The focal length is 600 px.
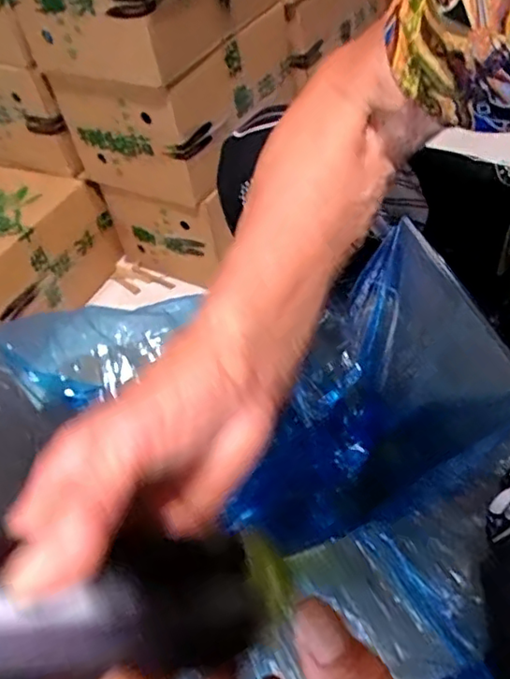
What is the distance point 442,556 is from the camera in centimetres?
32.9

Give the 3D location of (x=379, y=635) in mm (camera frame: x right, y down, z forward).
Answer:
(67, 158, 329)

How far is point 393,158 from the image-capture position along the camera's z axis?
36.3 cm

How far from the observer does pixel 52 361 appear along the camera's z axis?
446 millimetres

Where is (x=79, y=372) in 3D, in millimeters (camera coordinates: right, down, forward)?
(-129, 24, 452)

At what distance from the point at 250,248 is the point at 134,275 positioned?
78.6cm

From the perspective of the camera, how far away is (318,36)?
0.951 meters

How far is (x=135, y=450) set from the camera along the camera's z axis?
0.223 meters

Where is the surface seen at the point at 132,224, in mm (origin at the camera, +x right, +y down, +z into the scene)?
(-197, -186, 973)

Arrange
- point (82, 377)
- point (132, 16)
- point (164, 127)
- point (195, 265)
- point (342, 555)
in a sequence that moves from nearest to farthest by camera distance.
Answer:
point (342, 555), point (82, 377), point (132, 16), point (164, 127), point (195, 265)

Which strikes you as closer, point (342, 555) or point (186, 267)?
point (342, 555)

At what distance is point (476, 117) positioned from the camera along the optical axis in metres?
0.313

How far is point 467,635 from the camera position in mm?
334

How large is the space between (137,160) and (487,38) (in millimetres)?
637

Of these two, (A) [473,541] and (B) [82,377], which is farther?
(B) [82,377]

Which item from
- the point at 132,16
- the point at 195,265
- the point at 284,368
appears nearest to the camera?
the point at 284,368

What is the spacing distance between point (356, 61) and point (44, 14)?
51.8 centimetres

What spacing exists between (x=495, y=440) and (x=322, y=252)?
0.139 m

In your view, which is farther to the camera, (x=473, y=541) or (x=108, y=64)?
(x=108, y=64)

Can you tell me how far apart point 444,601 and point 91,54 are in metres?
0.690

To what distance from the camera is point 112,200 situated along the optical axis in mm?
966

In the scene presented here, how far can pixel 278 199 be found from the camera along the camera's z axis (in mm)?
314

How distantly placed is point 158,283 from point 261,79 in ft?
1.204
